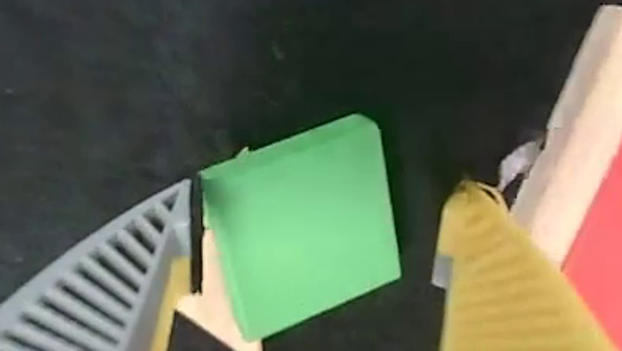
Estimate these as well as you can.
Tell me how far into the scene the green square sits, measured from the camera. Measure in inches. Round it. Reply in plain English.
Maybe 5 inches.

